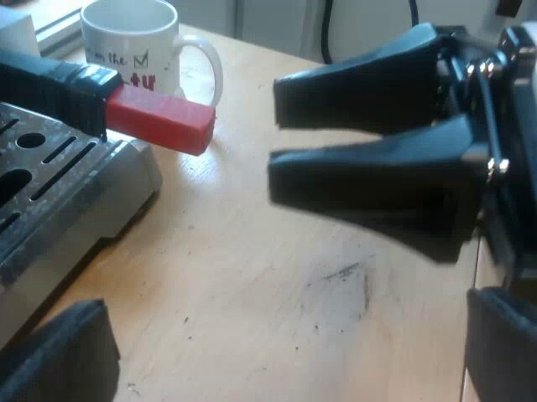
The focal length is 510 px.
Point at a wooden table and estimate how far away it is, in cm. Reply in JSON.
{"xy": [252, 275], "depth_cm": 36.1}
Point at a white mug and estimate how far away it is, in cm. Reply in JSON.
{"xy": [134, 42], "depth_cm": 41.2}
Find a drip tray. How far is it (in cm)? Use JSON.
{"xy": [75, 180], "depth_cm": 32.8}
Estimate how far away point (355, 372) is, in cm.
31.4
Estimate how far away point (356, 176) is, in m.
0.178
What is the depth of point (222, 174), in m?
0.440
